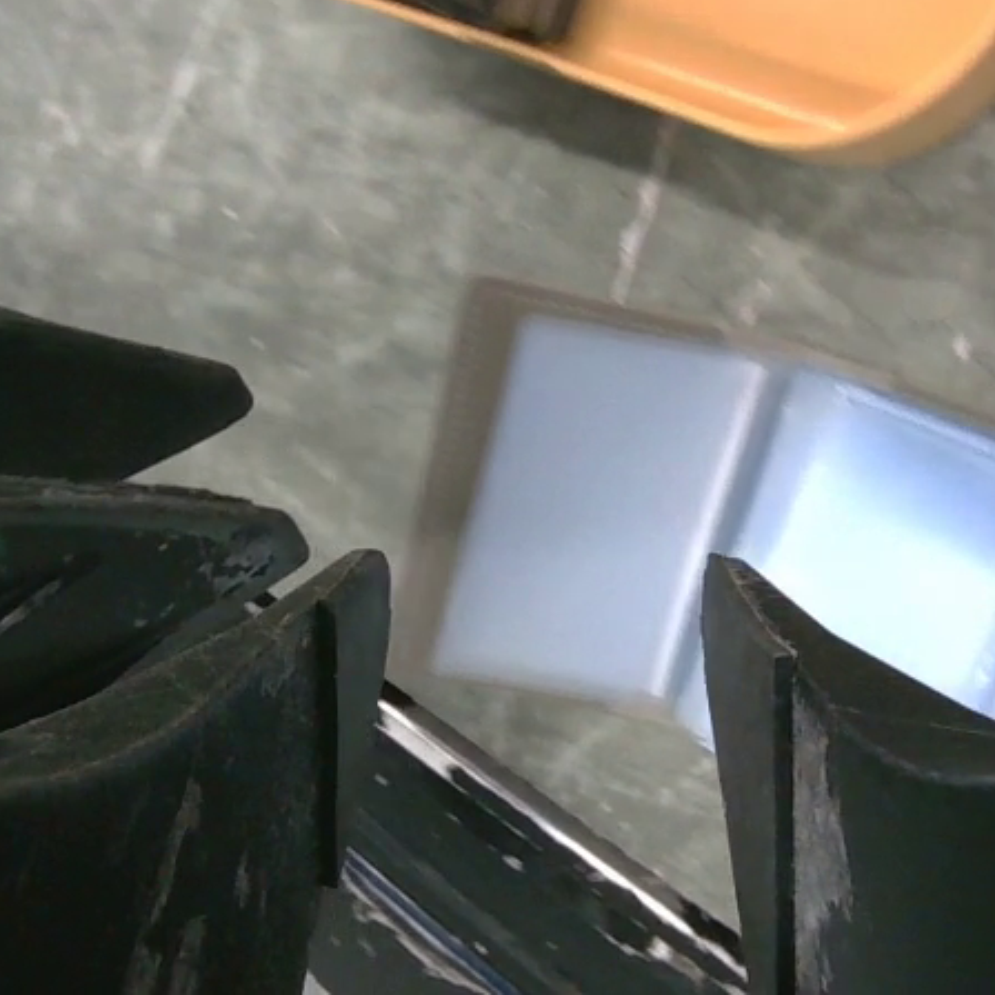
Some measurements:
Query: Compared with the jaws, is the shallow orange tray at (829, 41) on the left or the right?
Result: Right
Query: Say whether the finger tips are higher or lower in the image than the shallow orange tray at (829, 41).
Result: Lower
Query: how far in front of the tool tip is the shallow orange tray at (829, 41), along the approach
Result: 12.3 centimetres
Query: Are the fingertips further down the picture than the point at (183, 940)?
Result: No
